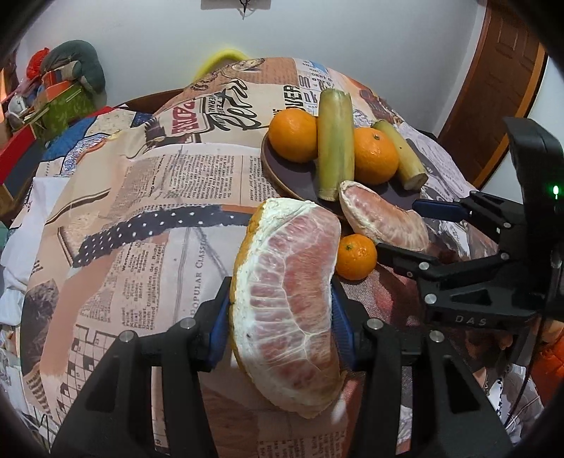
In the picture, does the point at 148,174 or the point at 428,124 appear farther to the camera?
the point at 428,124

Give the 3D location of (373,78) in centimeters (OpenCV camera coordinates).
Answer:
(71.2, -116.7, 129.1)

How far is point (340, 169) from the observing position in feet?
0.57

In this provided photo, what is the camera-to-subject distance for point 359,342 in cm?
6.9

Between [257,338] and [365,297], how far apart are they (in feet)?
0.29

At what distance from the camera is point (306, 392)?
77mm

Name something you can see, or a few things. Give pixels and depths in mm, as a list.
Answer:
- tablecloth (141, 218): 153 mm

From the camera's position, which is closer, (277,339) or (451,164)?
(277,339)

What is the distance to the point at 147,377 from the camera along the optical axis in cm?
5.3

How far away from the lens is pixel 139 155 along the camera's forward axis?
217mm

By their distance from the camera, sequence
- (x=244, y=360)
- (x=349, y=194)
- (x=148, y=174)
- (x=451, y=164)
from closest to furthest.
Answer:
(x=244, y=360) < (x=349, y=194) < (x=148, y=174) < (x=451, y=164)

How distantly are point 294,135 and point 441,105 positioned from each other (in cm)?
238.8

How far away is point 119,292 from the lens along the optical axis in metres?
0.12

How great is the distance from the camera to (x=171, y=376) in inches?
1.86

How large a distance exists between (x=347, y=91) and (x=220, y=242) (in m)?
0.58

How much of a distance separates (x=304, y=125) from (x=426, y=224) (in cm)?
16.8

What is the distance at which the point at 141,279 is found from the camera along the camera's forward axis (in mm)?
122

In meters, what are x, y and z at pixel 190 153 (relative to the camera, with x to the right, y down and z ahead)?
(-0.099, -0.080, 0.208)
